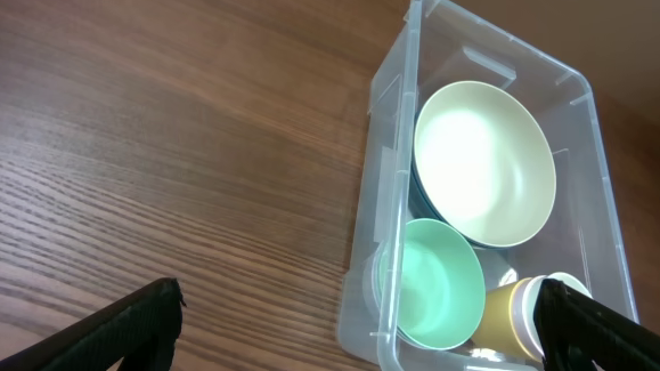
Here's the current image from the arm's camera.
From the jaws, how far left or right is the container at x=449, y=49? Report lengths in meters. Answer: 0.110 meters to the right, roughly.
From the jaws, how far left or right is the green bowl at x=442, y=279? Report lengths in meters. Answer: 0.089 meters to the right, roughly.
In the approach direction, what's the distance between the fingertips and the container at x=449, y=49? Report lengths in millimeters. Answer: Around 409 millimeters forward.
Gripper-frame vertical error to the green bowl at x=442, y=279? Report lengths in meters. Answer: Move the gripper 0.215 meters down.
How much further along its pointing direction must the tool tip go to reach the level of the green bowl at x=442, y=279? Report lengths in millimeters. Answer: That'd be 237 millimeters.
